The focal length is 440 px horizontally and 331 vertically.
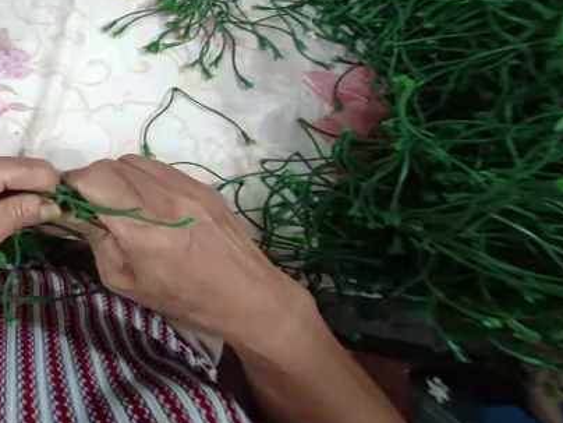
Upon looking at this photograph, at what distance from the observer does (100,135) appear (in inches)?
10.83

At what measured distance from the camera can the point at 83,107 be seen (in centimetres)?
26.9

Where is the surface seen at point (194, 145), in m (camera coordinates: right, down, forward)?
(-0.044, -0.052, 0.311)

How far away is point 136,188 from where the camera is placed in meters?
0.205

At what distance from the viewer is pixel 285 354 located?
249mm

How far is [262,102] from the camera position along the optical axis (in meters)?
0.340

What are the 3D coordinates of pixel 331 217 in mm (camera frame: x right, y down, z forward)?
(27, 4, 334)

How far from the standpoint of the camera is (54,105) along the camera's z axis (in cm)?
25.3

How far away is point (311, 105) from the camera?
0.360 metres

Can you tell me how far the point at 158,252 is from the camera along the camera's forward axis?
0.198 metres

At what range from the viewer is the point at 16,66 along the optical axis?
24.4 cm
